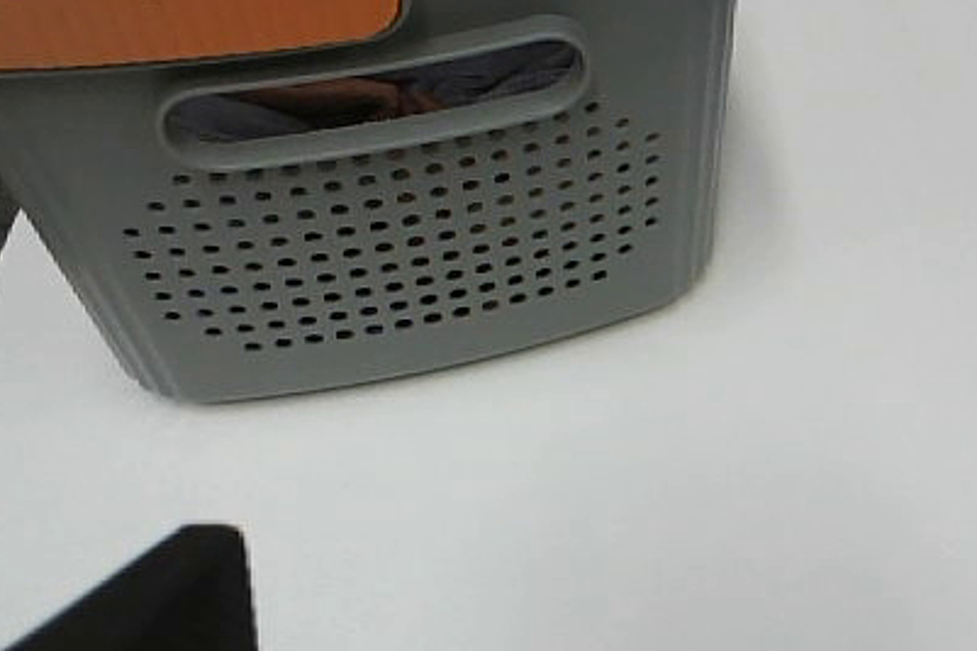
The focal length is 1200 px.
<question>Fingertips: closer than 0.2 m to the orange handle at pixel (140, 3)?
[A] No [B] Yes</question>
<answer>[A] No</answer>
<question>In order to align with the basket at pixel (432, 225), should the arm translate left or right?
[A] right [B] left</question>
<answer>[B] left</answer>
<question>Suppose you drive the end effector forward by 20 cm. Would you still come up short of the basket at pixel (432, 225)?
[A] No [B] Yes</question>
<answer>[B] Yes</answer>
